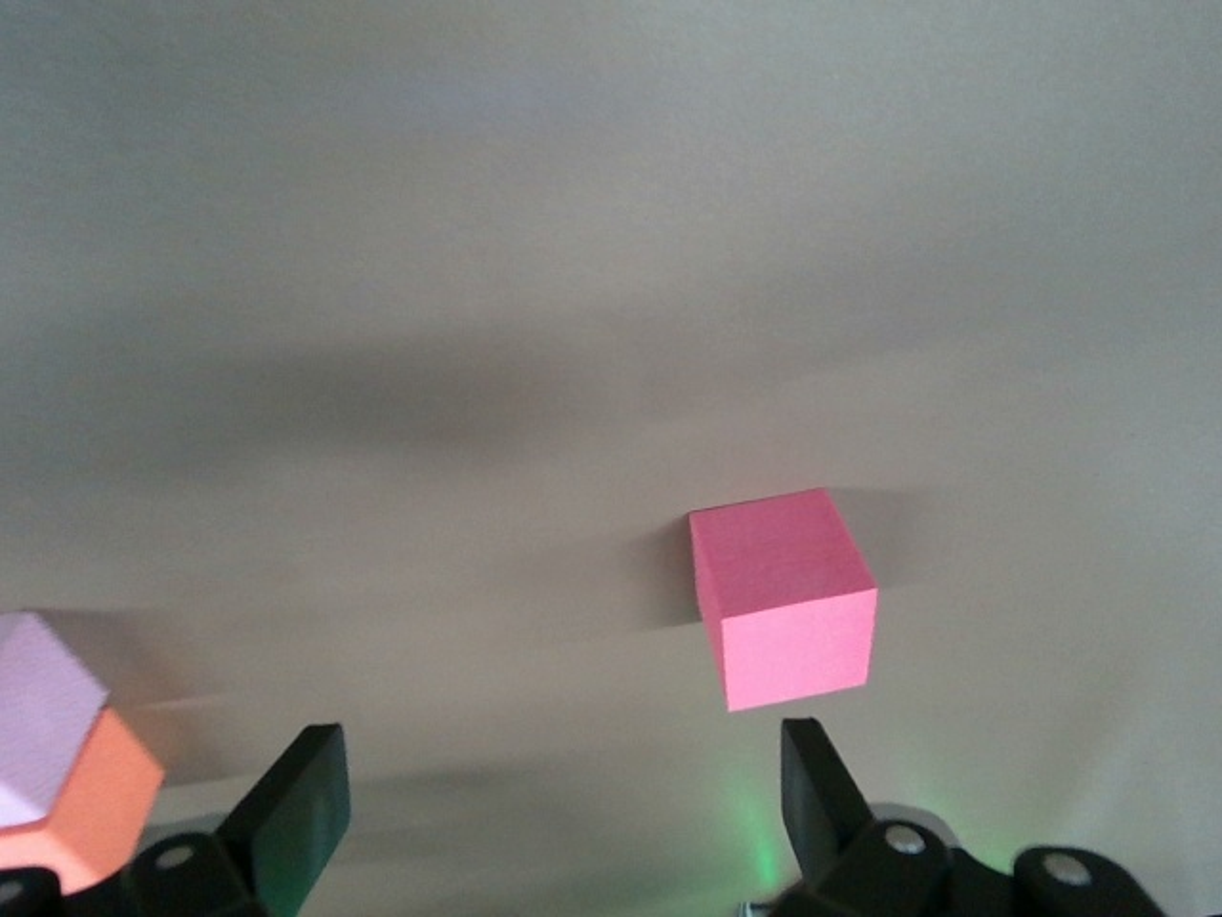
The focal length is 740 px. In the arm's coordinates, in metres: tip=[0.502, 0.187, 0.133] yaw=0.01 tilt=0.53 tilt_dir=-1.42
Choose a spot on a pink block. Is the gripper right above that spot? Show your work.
Pink block: at (787, 591)
Where the gripper would land: (549, 402)
Error right in the image ≈ 0.083 m
Error up in the image ≈ -0.060 m
Image right, in the arm's axes = (cos(yaw), sin(yaw)) = (cos(0.01), sin(0.01)) = (1.000, 0.010)
Image up, in the arm's axes = (-sin(yaw), cos(yaw)) = (-0.010, 1.000)
Move = error right × image right + error up × image up = 0.083 × (1.000, 0.010) + (-0.060) × (-0.010, 1.000) = (0.084, -0.059) m
New position = tip + move = (0.502, 0.187) + (0.084, -0.059) = (0.586, 0.128) m
Distance to move = √(0.084² + (-0.059)²) = 0.103 m
Lined up (within 0.02 m)? 0.103 ≥ 0.02, so no
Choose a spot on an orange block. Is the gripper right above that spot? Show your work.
Orange block: at (86, 839)
Where the gripper would land: (549, 402)
Error right in the image ≈ -0.211 m
Error up in the image ≈ -0.169 m
Image right, in the arm's axes = (cos(yaw), sin(yaw)) = (cos(0.01), sin(0.01)) = (1.000, 0.010)
Image up, in the arm's axes = (-sin(yaw), cos(yaw)) = (-0.010, 1.000)
Move = error right × image right + error up × image up = -0.211 × (1.000, 0.010) + (-0.169) × (-0.010, 1.000) = (-0.209, -0.171) m
New position = tip + move = (0.502, 0.187) + (-0.209, -0.171) = (0.293, 0.016) m
Distance to move = √((-0.209)² + (-0.171)²) = 0.270 m
Lined up (within 0.02 m)? 0.270 ≥ 0.02, so no
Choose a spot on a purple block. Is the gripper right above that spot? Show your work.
Purple block: at (52, 698)
Where the gripper would land: (549, 402)
Error right in the image ≈ -0.218 m
Error up in the image ≈ -0.117 m
Image right, in the arm's axes = (cos(yaw), sin(yaw)) = (cos(0.01), sin(0.01)) = (1.000, 0.010)
Image up, in the arm's axes = (-sin(yaw), cos(yaw)) = (-0.010, 1.000)
Move = error right × image right + error up × image up = -0.218 × (1.000, 0.010) + (-0.117) × (-0.010, 1.000) = (-0.217, -0.119) m
New position = tip + move = (0.502, 0.187) + (-0.217, -0.119) = (0.285, 0.068) m
Distance to move = √((-0.217)² + (-0.119)²) = 0.247 m
Lined up (within 0.02 m)? 0.247 ≥ 0.02, so no
